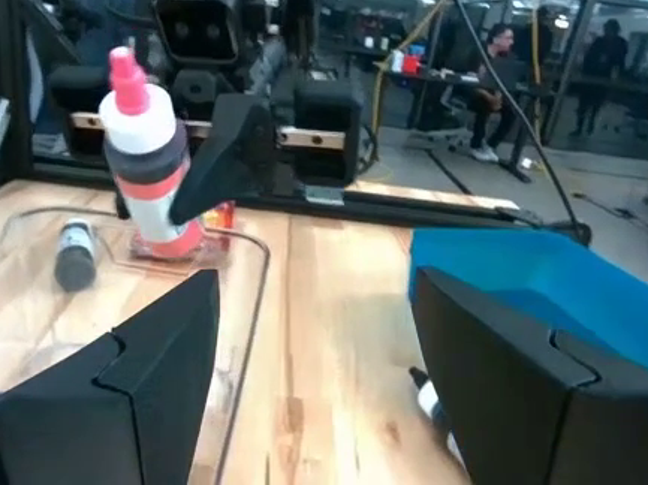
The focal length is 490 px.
Q1. Right or left: which way would the bottle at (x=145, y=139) need to move to be horizontally centred in the frame?
A1. right

Q2. If we moved the red cap at (x=129, y=80) instead of the camera, which way sideways would it need to go to be horizontally centred in the photo?
A2. right

Q3. Is the width of the red cap at (x=129, y=80) small enough for fingers that open to 0.031m?
A3. yes

